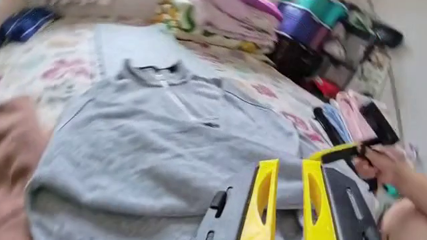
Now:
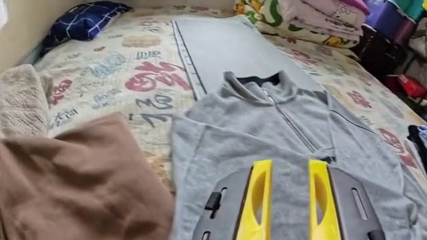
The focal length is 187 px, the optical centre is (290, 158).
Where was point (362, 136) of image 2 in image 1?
[256, 112]
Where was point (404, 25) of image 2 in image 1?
[319, 31]
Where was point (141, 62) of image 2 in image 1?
[58, 59]
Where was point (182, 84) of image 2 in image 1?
[87, 74]
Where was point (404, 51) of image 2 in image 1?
[319, 56]
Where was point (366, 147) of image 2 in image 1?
[259, 120]
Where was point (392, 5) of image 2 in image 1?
[308, 13]
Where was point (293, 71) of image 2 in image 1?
[196, 66]
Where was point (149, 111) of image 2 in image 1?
[53, 94]
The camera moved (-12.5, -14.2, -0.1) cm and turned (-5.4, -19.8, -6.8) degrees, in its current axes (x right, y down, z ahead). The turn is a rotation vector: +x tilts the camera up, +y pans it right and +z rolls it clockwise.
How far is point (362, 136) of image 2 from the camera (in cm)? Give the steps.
In image 1: (256, 112)
Lens distortion: small
Without the rotation = (256, 112) rotated by (5.4, 19.8, 6.8) degrees = (328, 93)
Disparity in y = 93 - 136 = -43 px
Pixels from centre = 93 - 158 = -65 px
Depth = (focal length * move down - pixels from centre * move ahead) / disparity = (187 * (-14.2) - (-65) * (-0.1)) / (-43) = (-2655.4 - 6.5) / (-43) = -2661.9 / (-43) = 61.9 cm
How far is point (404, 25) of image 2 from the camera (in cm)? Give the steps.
In image 1: (319, 31)
Lens distortion: too large to triangulate
Depth by eye: about 165.8 cm
